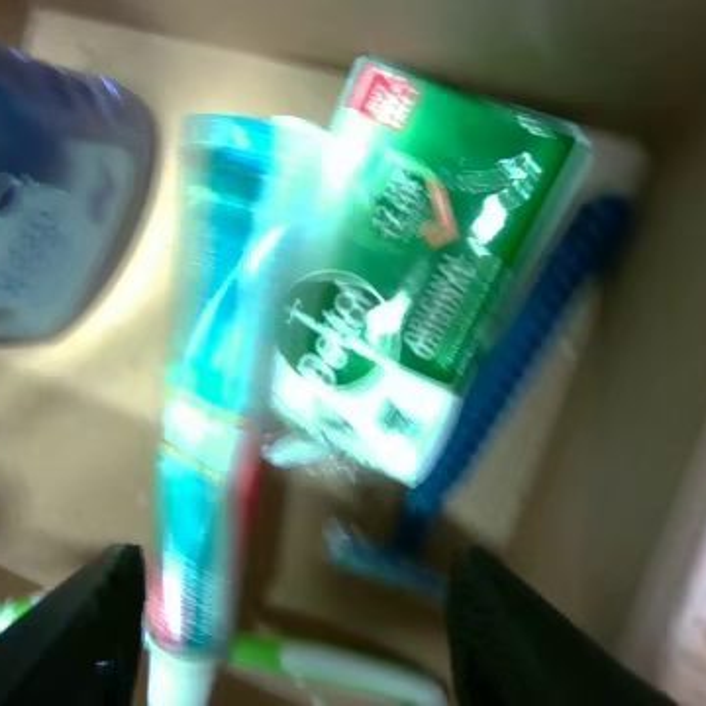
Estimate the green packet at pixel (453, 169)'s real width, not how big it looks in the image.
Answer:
4.9 cm
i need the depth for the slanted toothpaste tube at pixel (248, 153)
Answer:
11.4 cm
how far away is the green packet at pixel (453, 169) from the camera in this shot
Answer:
14.1 cm
